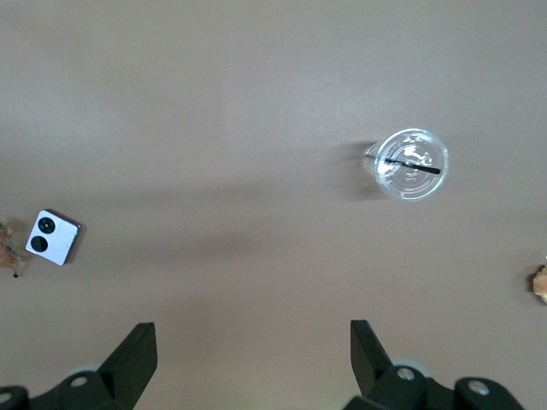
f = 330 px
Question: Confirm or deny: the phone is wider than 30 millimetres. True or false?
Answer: true

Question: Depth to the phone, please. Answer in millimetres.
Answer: approximately 594 millimetres

